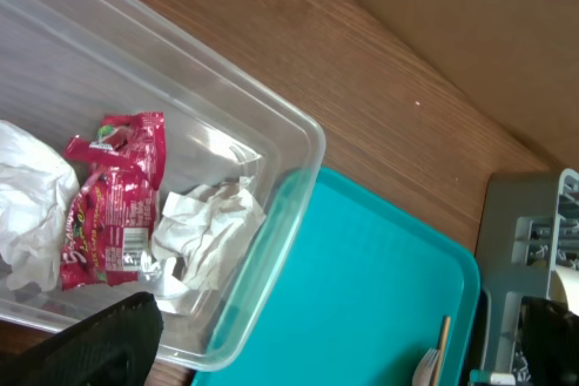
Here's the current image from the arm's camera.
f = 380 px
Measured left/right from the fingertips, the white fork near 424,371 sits 94mm to the right.
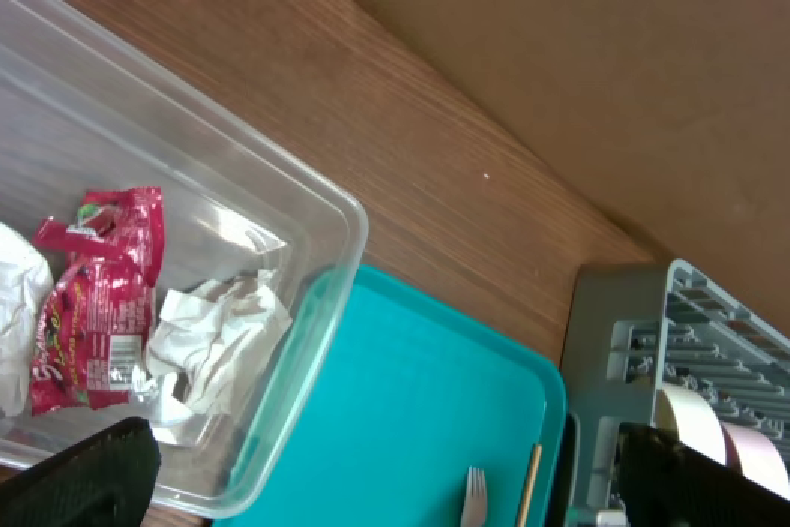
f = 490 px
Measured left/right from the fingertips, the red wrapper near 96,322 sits 173mm to the left.
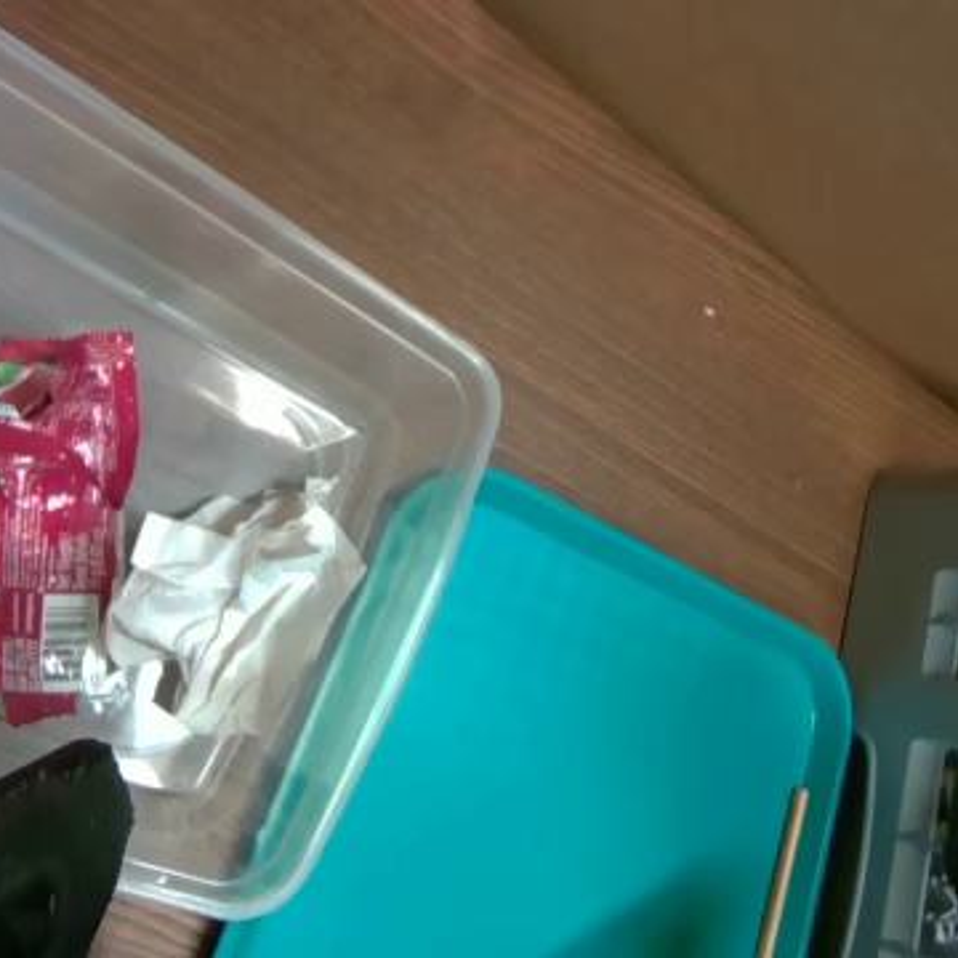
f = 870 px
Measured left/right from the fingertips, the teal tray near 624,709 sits 42mm to the right.
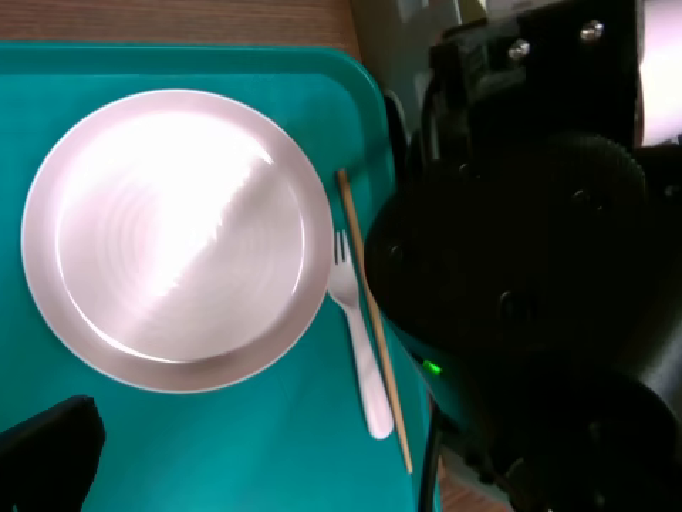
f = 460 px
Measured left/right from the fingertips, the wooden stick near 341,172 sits 14mm to the right.
